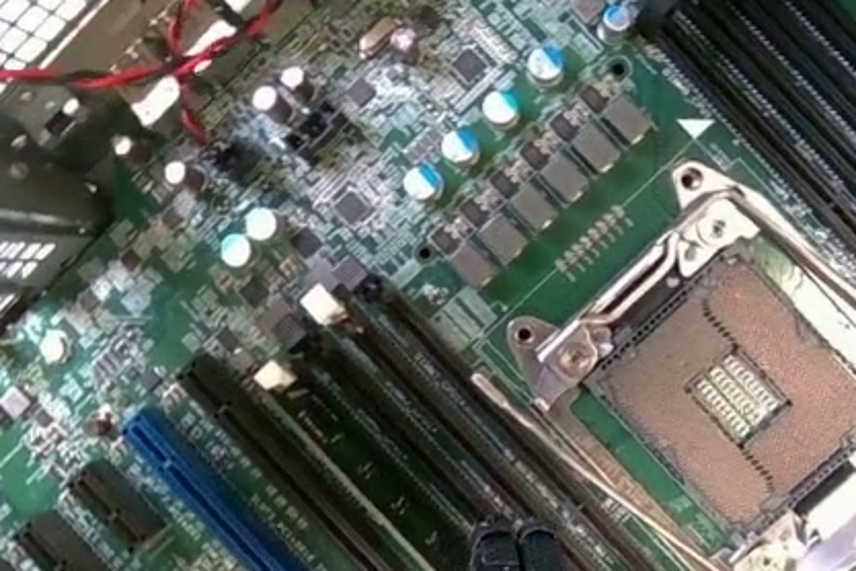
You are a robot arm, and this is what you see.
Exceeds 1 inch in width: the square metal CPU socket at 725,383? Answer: Yes
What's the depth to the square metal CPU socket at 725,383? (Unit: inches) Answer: That's 7.9 inches.
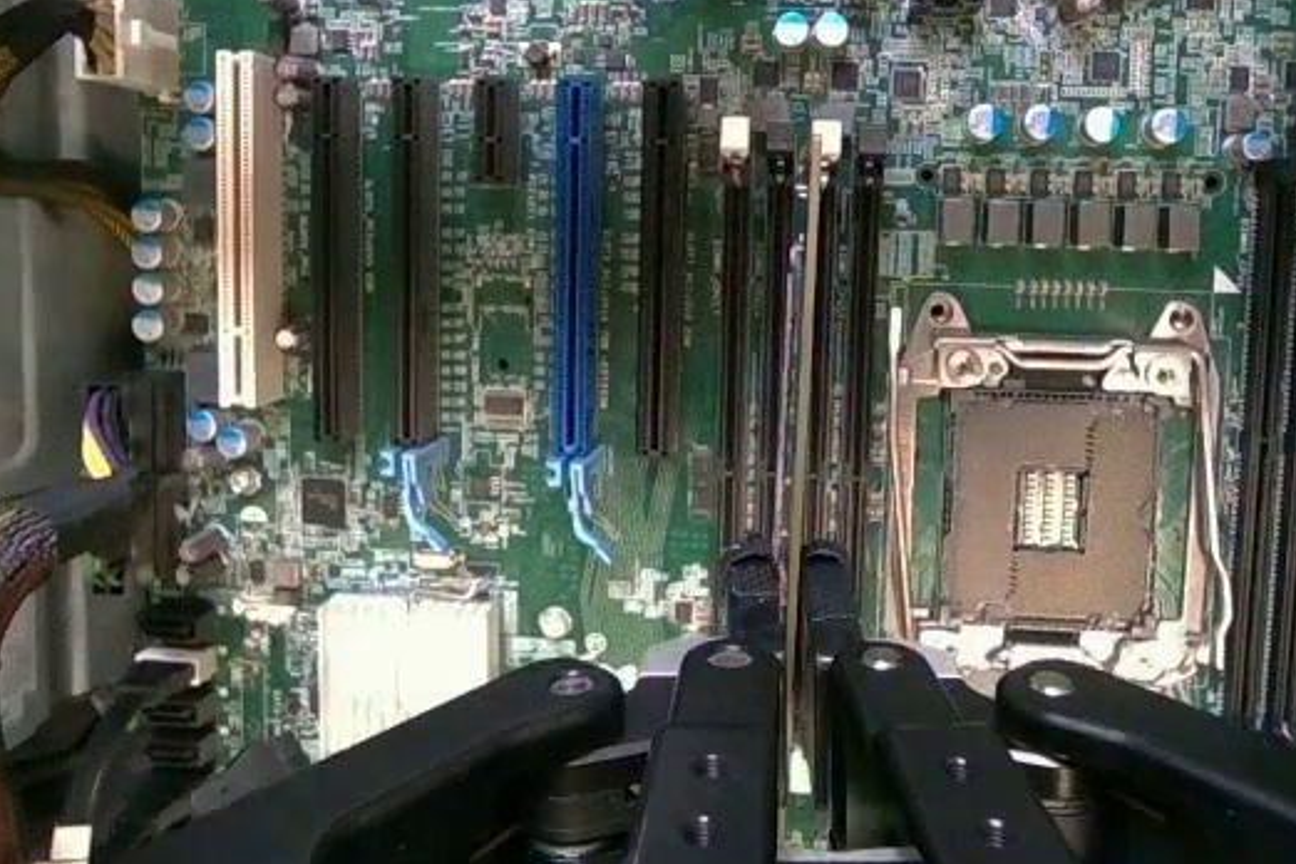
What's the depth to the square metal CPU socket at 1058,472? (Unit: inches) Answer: That's 9.2 inches.
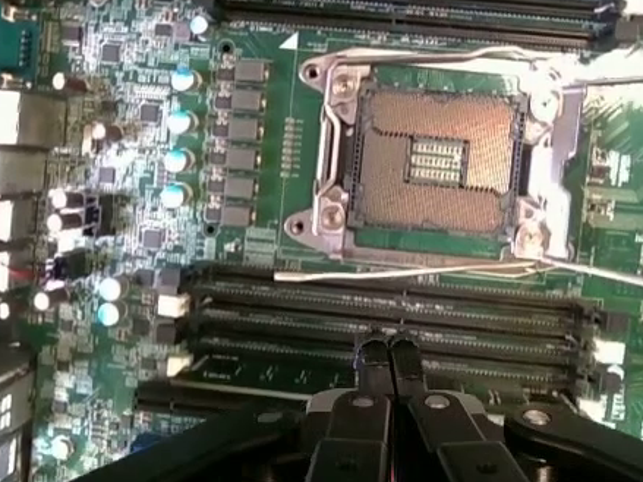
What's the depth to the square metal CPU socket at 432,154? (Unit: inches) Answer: That's 8.1 inches.
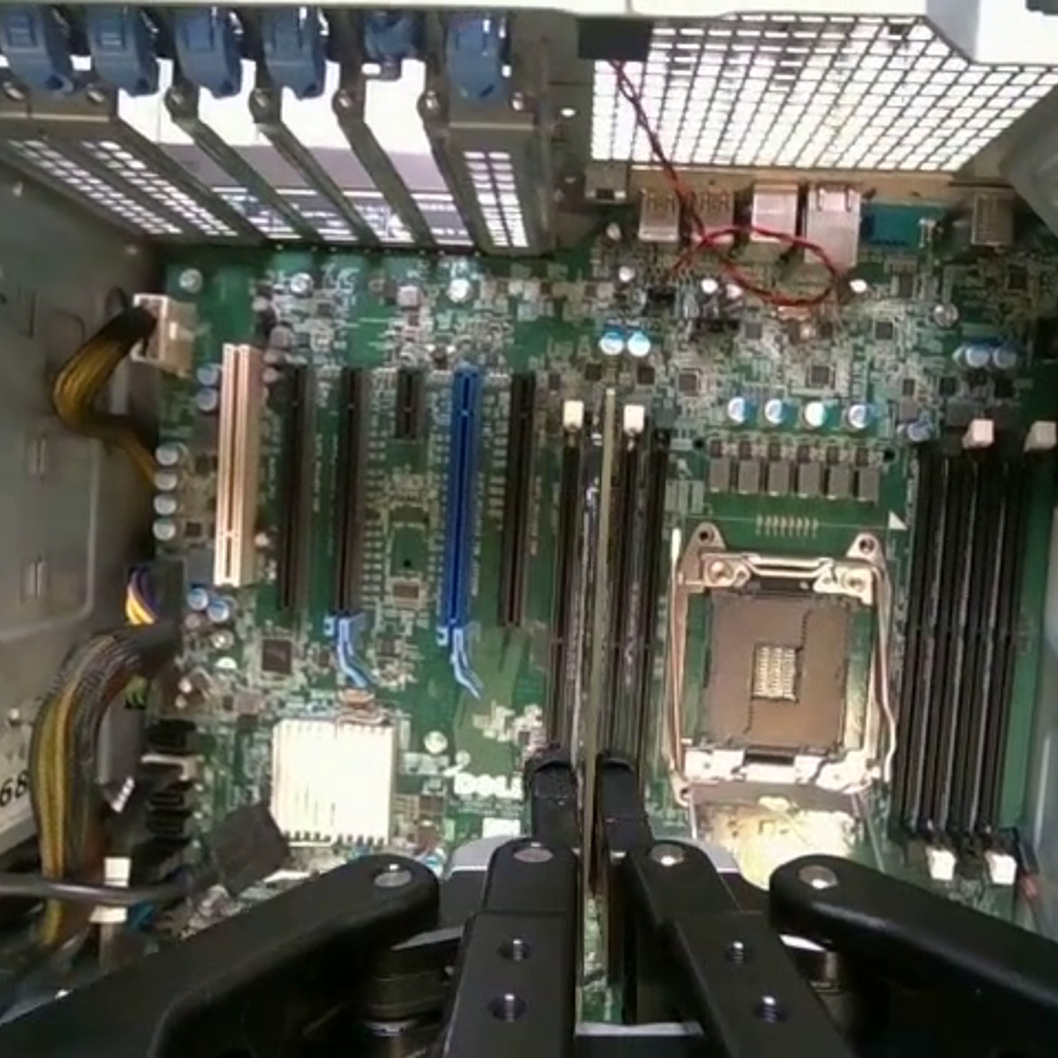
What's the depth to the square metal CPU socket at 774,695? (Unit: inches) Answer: That's 12.2 inches.
